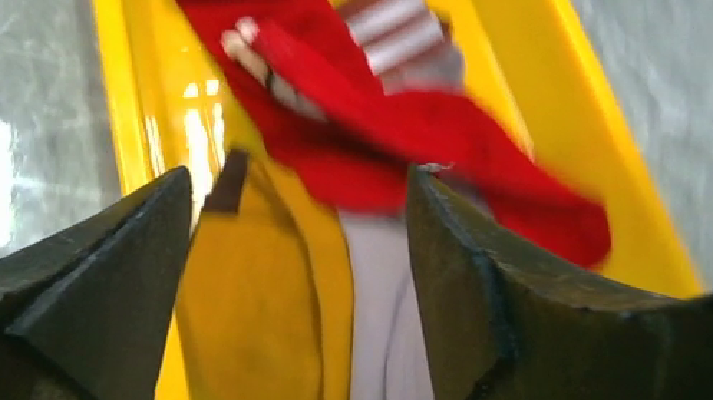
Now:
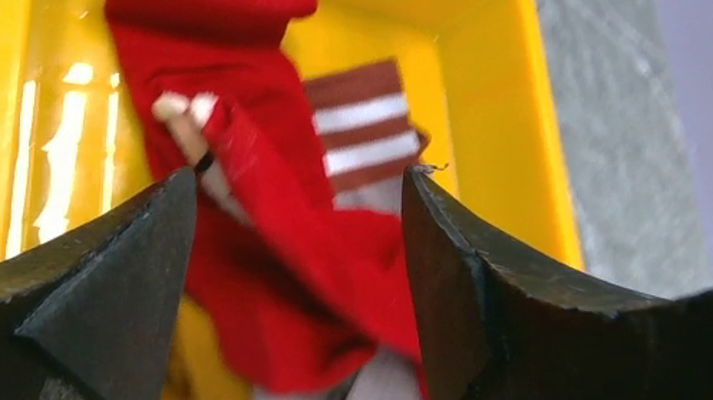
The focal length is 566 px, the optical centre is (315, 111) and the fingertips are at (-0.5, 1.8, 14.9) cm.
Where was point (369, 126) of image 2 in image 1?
[397, 26]
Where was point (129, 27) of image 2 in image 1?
[193, 3]
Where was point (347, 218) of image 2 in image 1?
[396, 99]
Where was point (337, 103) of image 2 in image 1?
[365, 15]
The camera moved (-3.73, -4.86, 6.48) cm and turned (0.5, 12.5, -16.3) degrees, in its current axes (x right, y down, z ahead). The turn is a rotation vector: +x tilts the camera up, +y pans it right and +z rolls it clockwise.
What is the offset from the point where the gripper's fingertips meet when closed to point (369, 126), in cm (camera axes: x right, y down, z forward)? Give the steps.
Match in image 1: (397, 26)
Lens distortion: small
Without the rotation = (397, 26) rotated by (-0.5, -12.5, 16.3) degrees = (294, 41)
Disparity in y = 41 - 126 = -85 px
Pixels from centre = 41 - 111 = -70 px
Depth = (focal length * move down - pixels from centre * move ahead) / disparity = (566 * (-4.86) - (-70) * 6.48) / (-85) = (-2750.76 - (-453.6)) / (-85) = -2297.16 / (-85) = 27.0 cm
Right of the camera = (x - centre x) * depth / focal length = (369 - 315) * 27.0 / 566 = 2.6 cm
Down from the camera = (y - centre y) * depth / focal length = (126 - 111) * 27.0 / 566 = 0.7 cm
From the fingertips = (right, down, depth) - fingertips = (2.6, 0.7, 27.0) - (-0.5, 1.8, 14.9) = (3.1, -1.1, 12.1) cm
Between the fingers? no
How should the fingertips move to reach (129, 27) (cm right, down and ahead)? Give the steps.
Match in image 1: (193, 3)
Lens distortion: small
Without the rotation = (193, 3) rotated by (-0.5, -12.5, 16.3) degrees = (96, -49)
Disparity in y = -49 - 27 = -76 px
Pixels from centre = -49 - 111 = -160 px
Depth = (focal length * move down - pixels from centre * move ahead) / disparity = (566 * (-4.86) - (-160) * 6.48) / (-76) = (-2750.76 - (-1036.8)) / (-76) = -1713.96 / (-76) = 22.6 cm
Right of the camera = (x - centre x) * depth / focal length = (129 - 315) * 22.6 / 566 = -7.4 cm
Down from the camera = (y - centre y) * depth / focal length = (27 - 111) * 22.6 / 566 = -3.4 cm
From the fingertips = (right, down, depth) - fingertips = (-7.4, -3.4, 22.6) - (-0.5, 1.8, 14.9) = (-6.9, -5.2, 7.7) cm
Between the fingers? no
